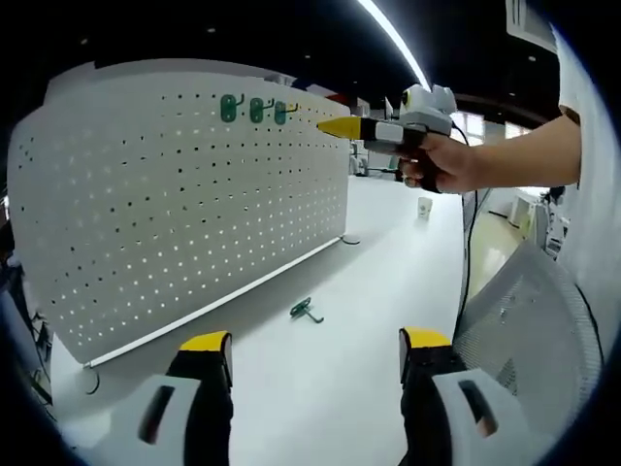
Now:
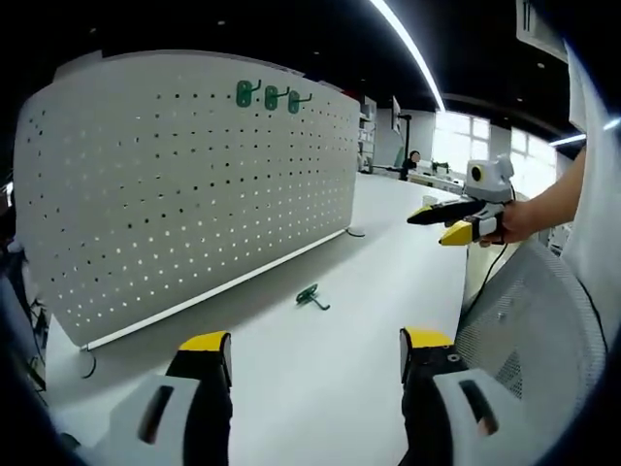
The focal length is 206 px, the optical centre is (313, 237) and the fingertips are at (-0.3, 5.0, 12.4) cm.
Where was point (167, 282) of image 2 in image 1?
[163, 301]
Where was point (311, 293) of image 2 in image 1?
[305, 306]
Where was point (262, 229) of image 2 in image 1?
[254, 244]
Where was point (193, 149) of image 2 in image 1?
[180, 167]
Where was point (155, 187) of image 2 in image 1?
[147, 209]
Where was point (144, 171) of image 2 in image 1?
[134, 193]
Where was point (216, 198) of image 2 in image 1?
[209, 215]
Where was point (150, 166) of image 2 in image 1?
[140, 188]
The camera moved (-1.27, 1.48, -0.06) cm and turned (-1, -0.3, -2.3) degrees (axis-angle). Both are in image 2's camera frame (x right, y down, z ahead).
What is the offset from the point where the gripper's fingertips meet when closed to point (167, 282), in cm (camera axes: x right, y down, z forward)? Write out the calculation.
Match in image 1: (163, 301)
Lens distortion: too large to triangulate
Depth by eye ≈ 24.0 cm
Right of the camera ≈ -21.5 cm
Down from the camera ≈ 6.6 cm
From the fingertips = (right, down, depth) - fingertips = (-21.5, 6.6, 24.0) - (-0.3, 5.0, 12.4) = (-21.2, 1.6, 11.6) cm
Is that point where the fingertips would close? no
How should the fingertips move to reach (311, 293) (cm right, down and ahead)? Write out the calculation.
Match in image 1: (305, 306)
Lens distortion: small
With the camera's turn undone = (305, 306) rotated by (1, 0.3, 2.3) degrees = (303, 302)
Disparity in y = 302 - 293 = 9 px, too small to triangulate
Depth by eye ≈ 32.7 cm
Right of the camera ≈ -0.4 cm
Down from the camera ≈ 9.1 cm
From the fingertips = (right, down, depth) - fingertips = (-0.4, 9.1, 32.7) - (-0.3, 5.0, 12.4) = (-0.1, 4.1, 20.3) cm
Is that point where the fingertips would close? no
